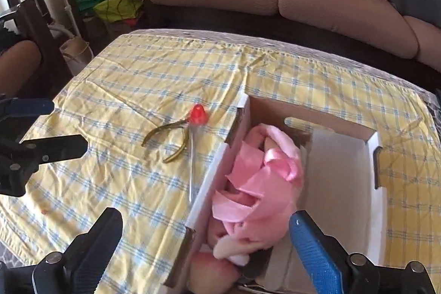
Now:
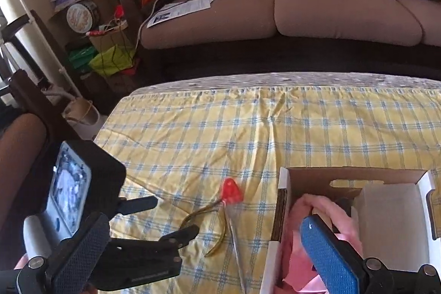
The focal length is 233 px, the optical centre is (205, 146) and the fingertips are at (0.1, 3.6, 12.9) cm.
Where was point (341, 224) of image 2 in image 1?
[287, 149]
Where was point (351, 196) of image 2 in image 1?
[303, 138]
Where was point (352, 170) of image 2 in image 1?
[305, 110]
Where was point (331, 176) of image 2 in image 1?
[286, 111]
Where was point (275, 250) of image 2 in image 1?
[222, 150]
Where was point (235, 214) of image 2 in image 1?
[197, 133]
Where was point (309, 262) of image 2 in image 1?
[252, 169]
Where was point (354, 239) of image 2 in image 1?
[297, 163]
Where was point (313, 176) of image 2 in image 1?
[270, 107]
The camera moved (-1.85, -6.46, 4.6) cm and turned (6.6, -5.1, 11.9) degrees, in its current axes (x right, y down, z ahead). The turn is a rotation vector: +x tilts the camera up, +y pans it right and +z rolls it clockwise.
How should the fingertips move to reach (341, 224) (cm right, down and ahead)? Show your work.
In image 1: (287, 149)
Lens distortion: too large to triangulate
Depth: about 18.1 cm
Right of the camera: about 12.7 cm
Down from the camera: about 7.3 cm
From the fingertips = (right, down, depth) - fingertips = (12.7, 7.3, 18.1) - (0.1, 3.6, 12.9) = (12.6, 3.7, 5.2) cm
Between the fingers? no
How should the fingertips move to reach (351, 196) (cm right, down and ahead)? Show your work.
In image 1: (303, 138)
Lens distortion: too large to triangulate
Depth: about 22.9 cm
Right of the camera: about 17.1 cm
Down from the camera: about 5.8 cm
From the fingertips = (right, down, depth) - fingertips = (17.1, 5.8, 22.9) - (0.1, 3.6, 12.9) = (17.0, 2.2, 10.0) cm
Between the fingers? no
